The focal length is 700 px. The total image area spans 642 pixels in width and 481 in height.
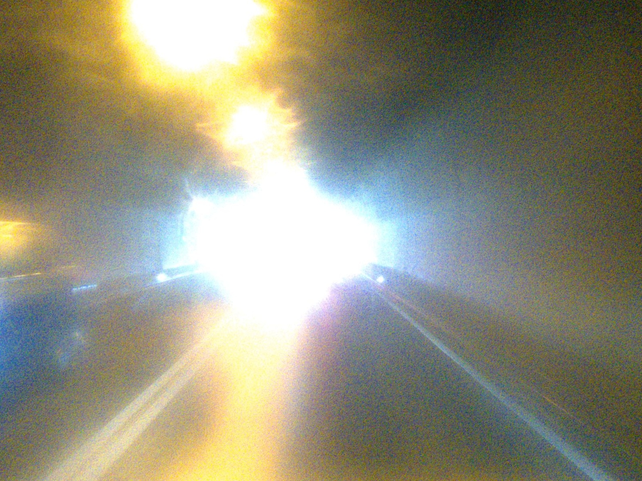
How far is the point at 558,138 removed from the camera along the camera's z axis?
10.4 m

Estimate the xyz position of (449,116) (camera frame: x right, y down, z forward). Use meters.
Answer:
(3.10, -2.84, 16.80)

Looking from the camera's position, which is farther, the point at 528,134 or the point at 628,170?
the point at 528,134

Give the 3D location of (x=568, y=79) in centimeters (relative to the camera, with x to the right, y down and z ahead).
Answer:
(341, -212, 958)

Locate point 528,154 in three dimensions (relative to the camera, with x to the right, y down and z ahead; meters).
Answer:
(3.53, -1.41, 11.89)

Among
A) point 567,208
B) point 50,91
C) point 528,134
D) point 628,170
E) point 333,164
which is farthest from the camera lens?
point 333,164

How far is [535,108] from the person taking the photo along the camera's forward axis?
11204 millimetres

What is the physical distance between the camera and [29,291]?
644 cm

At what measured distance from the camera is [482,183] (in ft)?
49.9

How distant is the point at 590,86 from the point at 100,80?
1113 centimetres

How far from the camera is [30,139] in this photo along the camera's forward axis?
16.4 meters

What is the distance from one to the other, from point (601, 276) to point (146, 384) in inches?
224

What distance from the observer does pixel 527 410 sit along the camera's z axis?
6397mm

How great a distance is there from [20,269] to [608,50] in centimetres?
695

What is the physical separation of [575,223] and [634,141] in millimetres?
2163

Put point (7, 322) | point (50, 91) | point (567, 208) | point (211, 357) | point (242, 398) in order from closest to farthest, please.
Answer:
point (7, 322), point (242, 398), point (211, 357), point (567, 208), point (50, 91)

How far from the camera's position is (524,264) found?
481 inches

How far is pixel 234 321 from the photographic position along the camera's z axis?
1276 cm

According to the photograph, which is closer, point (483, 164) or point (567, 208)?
point (567, 208)

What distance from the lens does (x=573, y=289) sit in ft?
31.6

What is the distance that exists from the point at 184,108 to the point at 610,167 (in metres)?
13.8

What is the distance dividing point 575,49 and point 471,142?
6.40 meters
